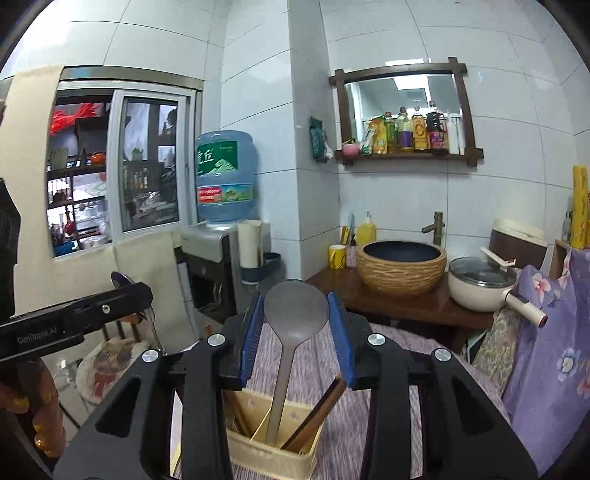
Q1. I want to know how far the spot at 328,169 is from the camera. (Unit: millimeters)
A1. 1103mm

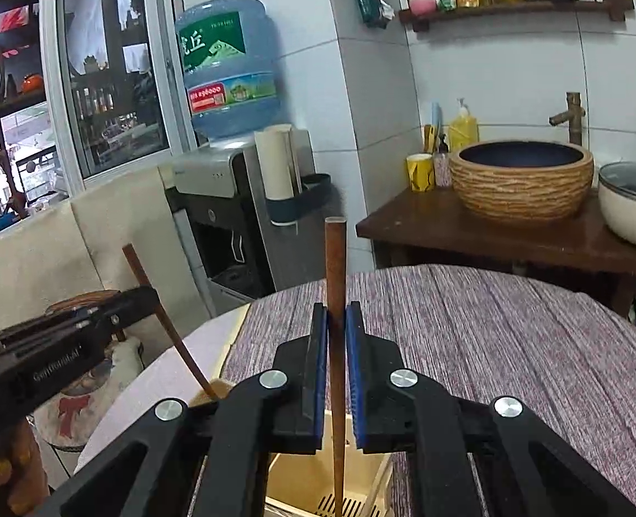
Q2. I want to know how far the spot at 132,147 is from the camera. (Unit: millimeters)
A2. 913mm

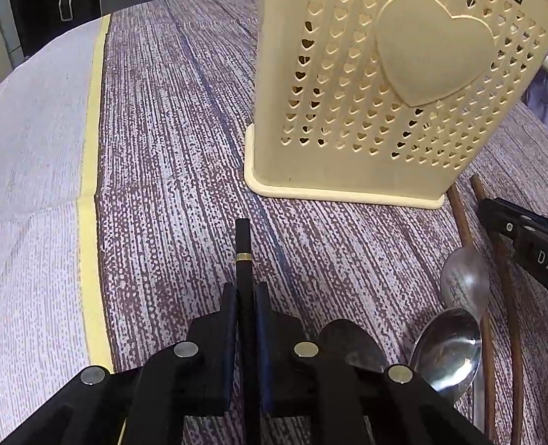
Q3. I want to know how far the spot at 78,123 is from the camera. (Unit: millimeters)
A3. 178mm

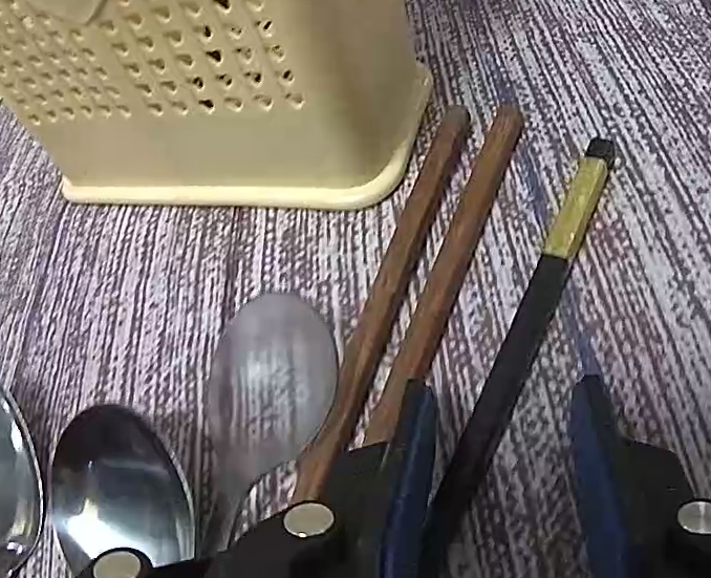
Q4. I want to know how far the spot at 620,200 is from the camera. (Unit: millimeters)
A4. 151mm

